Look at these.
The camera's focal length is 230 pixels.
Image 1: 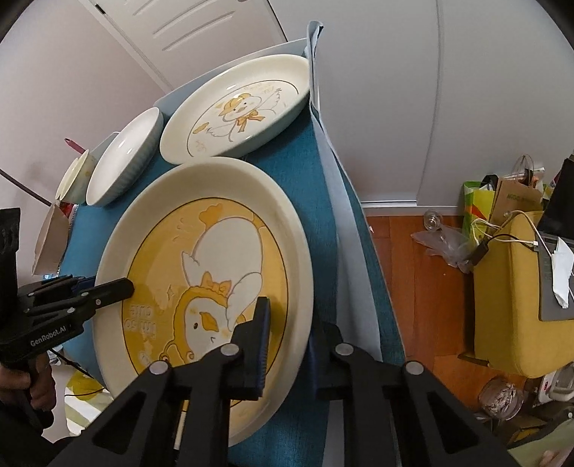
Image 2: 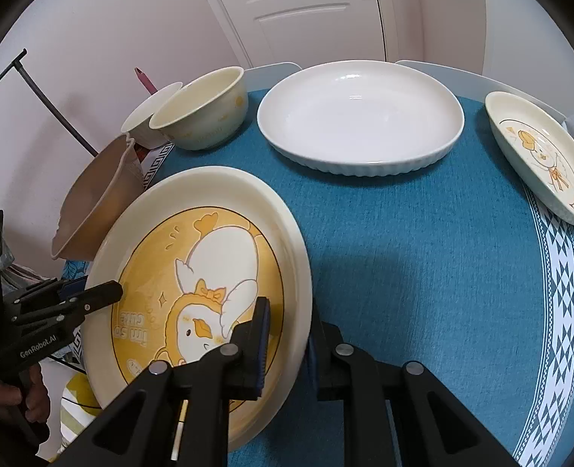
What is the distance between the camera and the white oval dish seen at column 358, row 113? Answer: 17.6 centimetres
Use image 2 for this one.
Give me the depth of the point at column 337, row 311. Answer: 11.4 centimetres
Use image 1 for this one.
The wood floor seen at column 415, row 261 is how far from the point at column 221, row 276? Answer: 76.8 centimetres
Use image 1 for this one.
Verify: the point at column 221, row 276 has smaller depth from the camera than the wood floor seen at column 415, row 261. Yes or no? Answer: yes
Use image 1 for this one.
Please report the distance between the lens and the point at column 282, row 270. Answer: 12.1 centimetres
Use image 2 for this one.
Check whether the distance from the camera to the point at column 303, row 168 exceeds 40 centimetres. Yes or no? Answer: no
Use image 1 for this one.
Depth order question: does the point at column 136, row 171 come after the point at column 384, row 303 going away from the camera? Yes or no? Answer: yes
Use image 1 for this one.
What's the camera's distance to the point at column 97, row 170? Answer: 27.6 centimetres
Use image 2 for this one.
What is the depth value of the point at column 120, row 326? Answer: 14.2 centimetres
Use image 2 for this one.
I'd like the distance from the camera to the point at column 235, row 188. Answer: 14.3 centimetres
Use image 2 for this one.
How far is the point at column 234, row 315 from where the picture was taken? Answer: 12.1 centimetres
